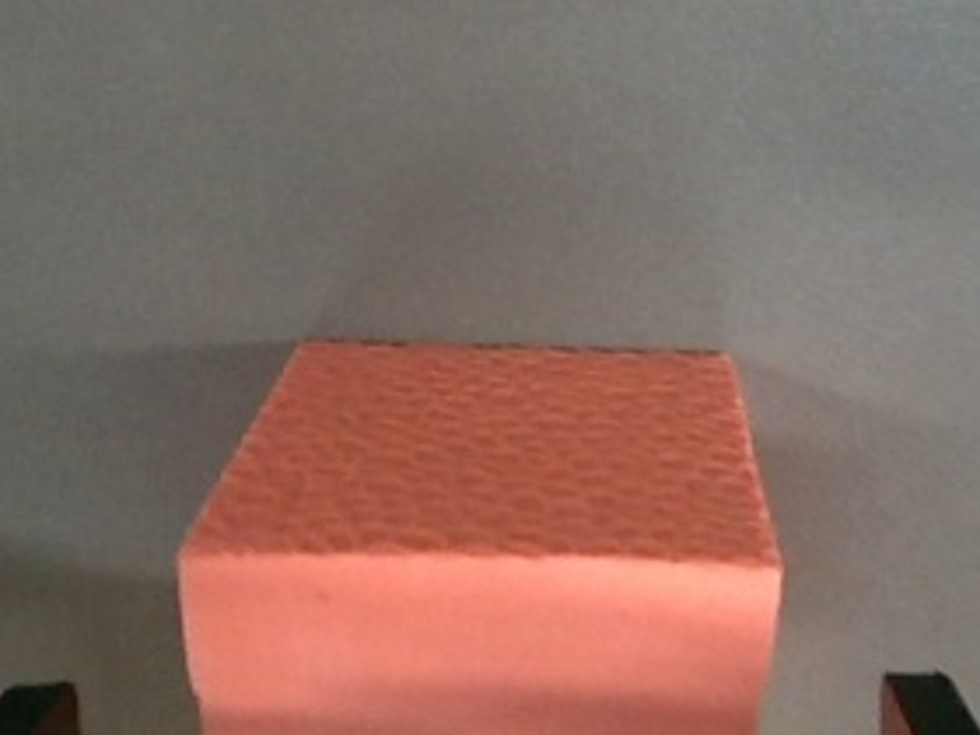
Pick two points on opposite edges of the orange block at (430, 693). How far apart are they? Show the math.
Actual size ≈ 5.4 cm
Edge pixels: (197, 693), (761, 693)
Size in the image = 761 - 197 = 564 px
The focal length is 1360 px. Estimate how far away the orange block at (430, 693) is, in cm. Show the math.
Depth = focal length × actual size / size in the image = 1360 × 5.4 / 564 = 13.0 cm
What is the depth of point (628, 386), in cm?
17.7
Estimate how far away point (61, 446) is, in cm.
19.4
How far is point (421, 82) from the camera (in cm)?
18.1
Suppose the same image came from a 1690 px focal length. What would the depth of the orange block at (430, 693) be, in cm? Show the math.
Depth = focal length × actual size / size in the image = 1690 × 5.4 / 564 = 16.2 cm
